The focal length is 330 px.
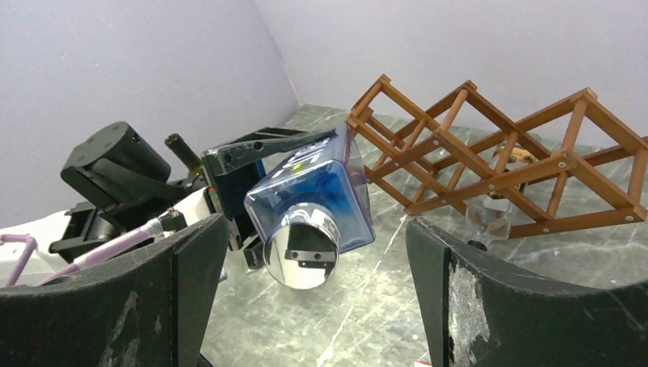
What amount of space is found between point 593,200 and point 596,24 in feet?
0.94

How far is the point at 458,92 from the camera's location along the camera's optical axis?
1.728 feet

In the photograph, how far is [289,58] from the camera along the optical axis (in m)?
0.98

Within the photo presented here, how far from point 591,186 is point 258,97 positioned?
2.710 ft

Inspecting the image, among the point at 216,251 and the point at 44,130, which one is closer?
the point at 216,251

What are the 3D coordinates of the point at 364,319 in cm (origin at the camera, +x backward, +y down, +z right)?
(-56.5, 23.6, 5.8)

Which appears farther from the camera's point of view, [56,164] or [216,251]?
[56,164]

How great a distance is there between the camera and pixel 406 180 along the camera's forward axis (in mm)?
731

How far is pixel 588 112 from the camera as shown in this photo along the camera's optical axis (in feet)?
1.41

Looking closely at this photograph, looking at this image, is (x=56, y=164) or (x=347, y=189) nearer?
(x=347, y=189)

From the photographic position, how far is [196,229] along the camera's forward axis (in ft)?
0.39

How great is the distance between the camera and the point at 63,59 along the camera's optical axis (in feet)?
1.98

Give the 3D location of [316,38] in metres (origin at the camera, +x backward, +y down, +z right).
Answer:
(-0.864, -0.374, -0.035)

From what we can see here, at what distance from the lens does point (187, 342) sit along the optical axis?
109 mm

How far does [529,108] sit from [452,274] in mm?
704

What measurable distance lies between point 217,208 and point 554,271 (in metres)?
0.52

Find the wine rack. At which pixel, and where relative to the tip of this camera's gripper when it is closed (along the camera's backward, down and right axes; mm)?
[565,161], offset (-225, -42, 275)

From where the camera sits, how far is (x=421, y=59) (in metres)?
0.73
